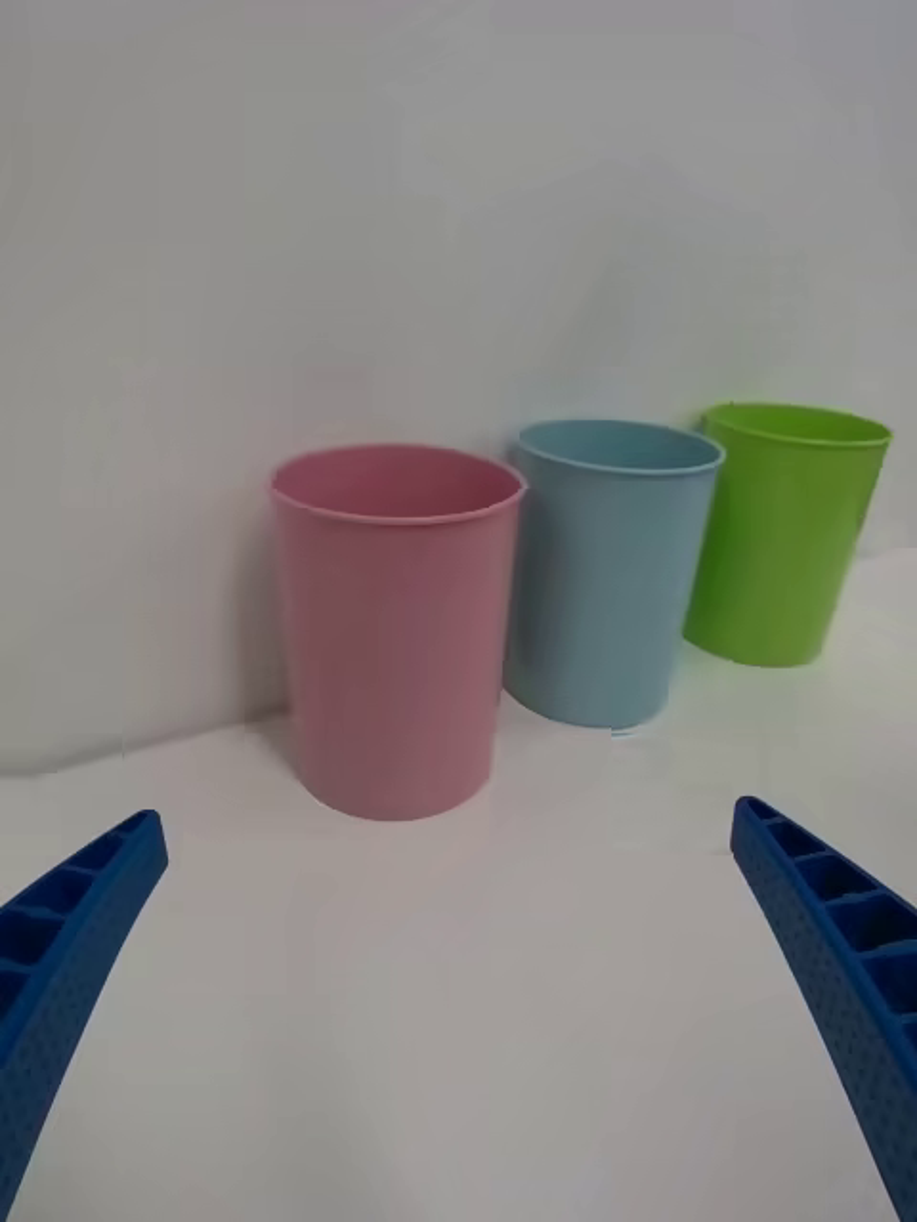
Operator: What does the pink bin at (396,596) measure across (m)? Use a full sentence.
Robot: The pink bin at (396,596) has a width of 0.143 meters.
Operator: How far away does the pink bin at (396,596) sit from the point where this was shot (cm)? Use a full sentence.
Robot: The pink bin at (396,596) sits 43.9 centimeters from the camera.
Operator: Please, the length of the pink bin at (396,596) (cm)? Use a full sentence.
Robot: Physically, the pink bin at (396,596) is about 26.9 centimeters in length.
